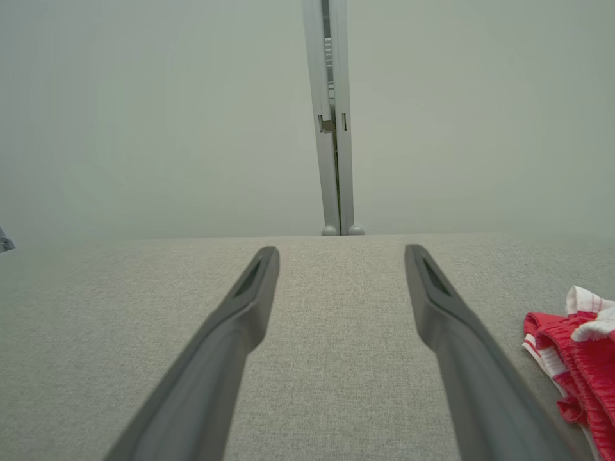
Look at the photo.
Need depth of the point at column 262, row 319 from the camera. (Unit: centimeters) That's 8.6cm.
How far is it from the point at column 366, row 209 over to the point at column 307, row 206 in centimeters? Approximately 14.2cm.
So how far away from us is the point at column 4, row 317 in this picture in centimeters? Roughly 36.9cm from the viewpoint.
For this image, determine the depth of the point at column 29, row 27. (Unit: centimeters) Its depth is about 67.6cm.
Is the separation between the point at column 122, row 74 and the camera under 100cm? Yes
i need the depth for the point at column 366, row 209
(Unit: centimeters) Maybe 73.6cm.
